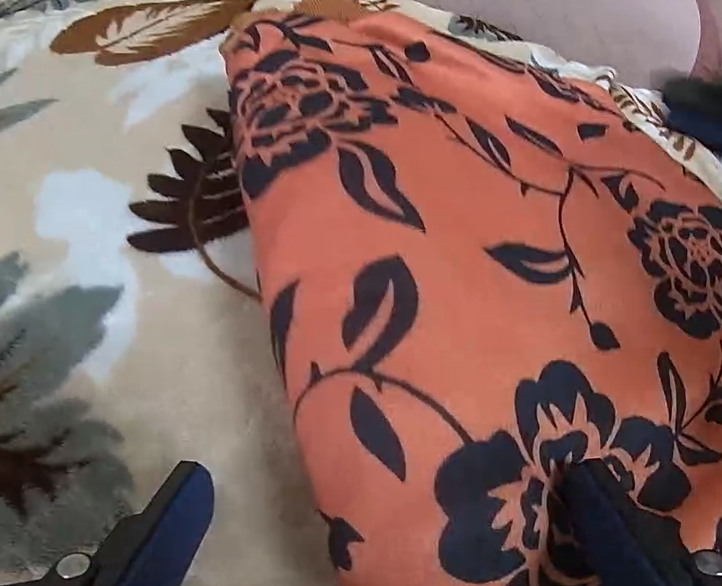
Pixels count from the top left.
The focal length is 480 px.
### The spot at pixel <317, 517>: more than 60 mm from the lens or not?
yes

### Work out how far the spot at pixel <31, 26> is from the spot at pixel <369, 318>. Give it in millimeters. A rough figure will do. Leave out the unit.
339

### How much distance lies between the spot at pixel <18, 251> and the spot at pixel <150, 127>, point to point, in millimeters? A rough figure will do. Leave out the unit.
89

### Find the depth of the spot at pixel <300, 210>. Give it in millimeters. A rough figure will do. Leave out the unit.
126

